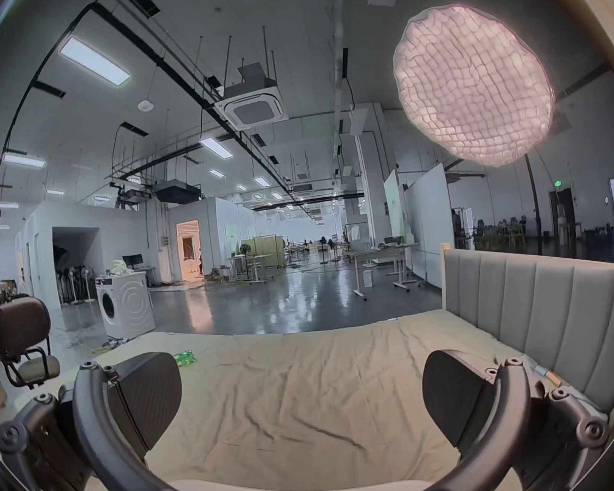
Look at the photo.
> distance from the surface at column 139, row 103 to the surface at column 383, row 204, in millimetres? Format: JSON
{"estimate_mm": 6223}
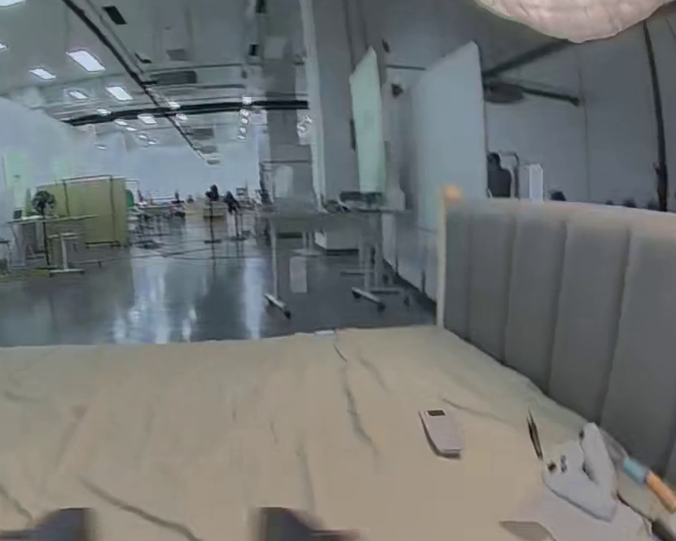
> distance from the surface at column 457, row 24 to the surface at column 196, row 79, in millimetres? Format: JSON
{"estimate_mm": 4747}
